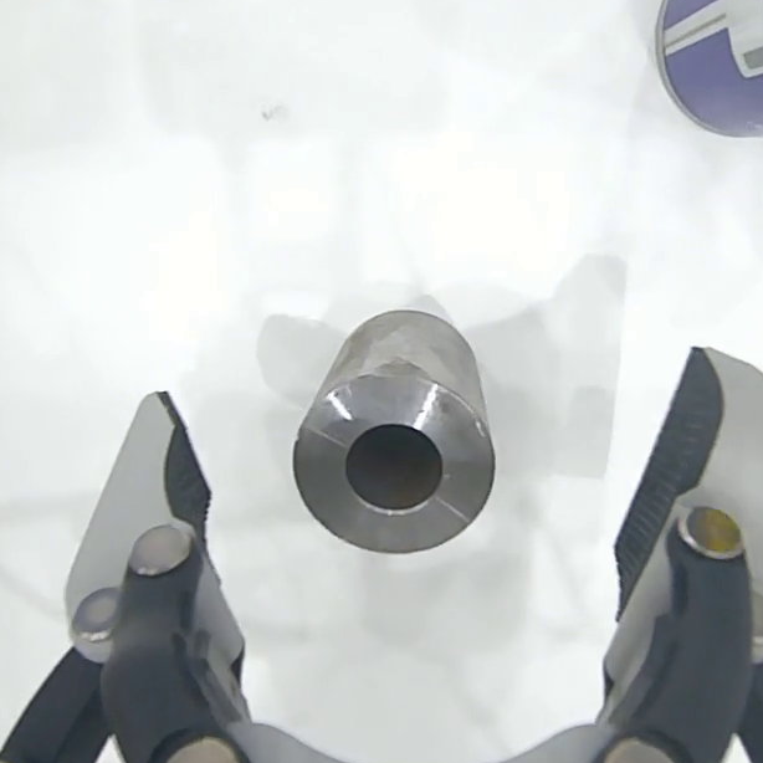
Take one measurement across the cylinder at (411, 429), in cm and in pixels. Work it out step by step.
Real size ≈ 3.7 cm
Edge pixels: (293, 452), (485, 415)
Apparent size = √((485 - 293)² + (452 - 415)²) = 196 px
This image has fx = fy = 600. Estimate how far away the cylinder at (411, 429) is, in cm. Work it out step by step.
Distance = focal length × real size / apparent size = 600 × 3.7 / 196 = 11.3 cm
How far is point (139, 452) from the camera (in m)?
0.101
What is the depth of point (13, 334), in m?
0.158
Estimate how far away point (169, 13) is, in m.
0.132
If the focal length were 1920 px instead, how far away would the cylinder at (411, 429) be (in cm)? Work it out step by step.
Distance = focal length × real size / apparent size = 1920 × 3.7 / 196 = 36.2 cm
